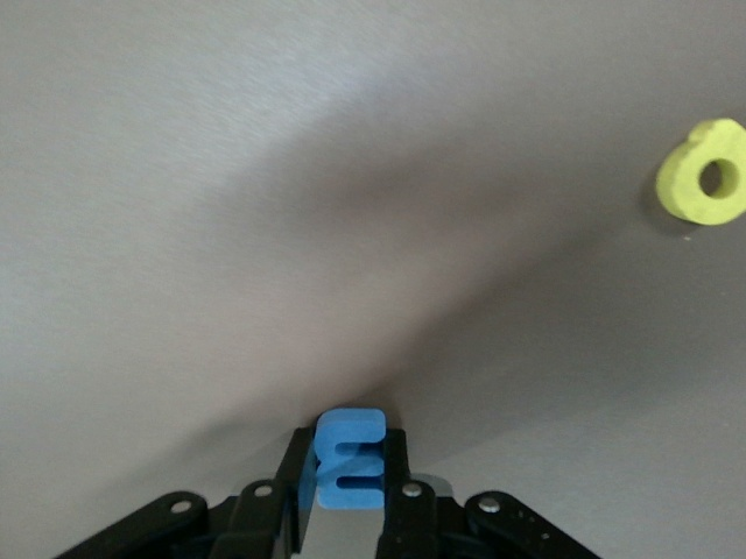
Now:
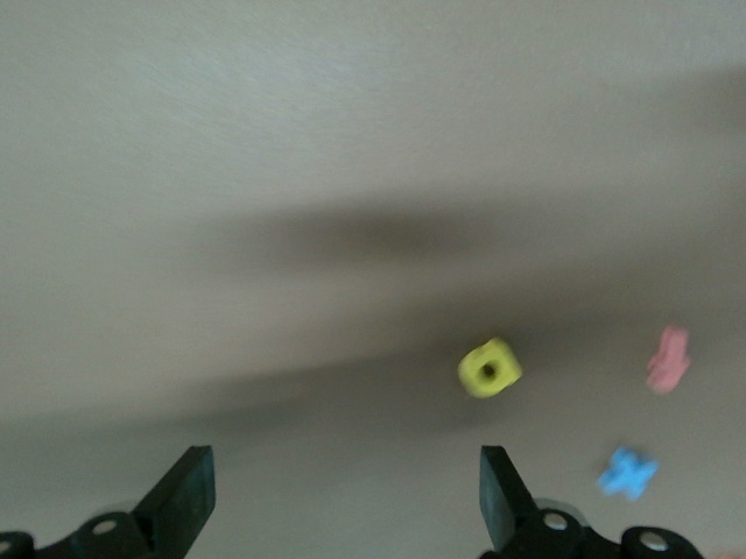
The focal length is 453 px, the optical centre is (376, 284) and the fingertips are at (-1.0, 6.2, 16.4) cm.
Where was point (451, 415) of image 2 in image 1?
[685, 287]
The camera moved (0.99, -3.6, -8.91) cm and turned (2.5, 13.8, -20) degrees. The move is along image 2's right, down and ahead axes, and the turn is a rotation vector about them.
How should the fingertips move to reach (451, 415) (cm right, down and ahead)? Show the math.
In image 1: (685, 287)
Lens distortion: small
Without the rotation = (685, 287) rotated by (-2.5, -13.8, 20) degrees = (528, 381)
Parallax in x = 528 − 451 = 77 px
Pixels from centre = 528 − 376 = 152 px
Depth = (focal length × move right − pixels from centre × move ahead) ÷ parallax = (453 × 0.99 − 152 × (-8.91)) ÷ 77 = (448.47 − (-1354.32)) ÷ 77 = 1802.79 ÷ 77 = 23.4 cm
Right of the camera = (x − centre x) × depth ÷ focal length = (451 − 376) × 23.4 ÷ 453 = 3.9 cm
Down from the camera = (y − centre y) × depth ÷ focal length = (415 − 284) × 23.4 ÷ 453 = 6.8 cm
From the fingertips = (right, down, depth) − fingertips = (3.9, 6.8, 23.4) − (-1.0, 6.2, 16.4) = (4.9, 0.6, 7.0) cm
If I closed now, would that point be between the fingertips? no
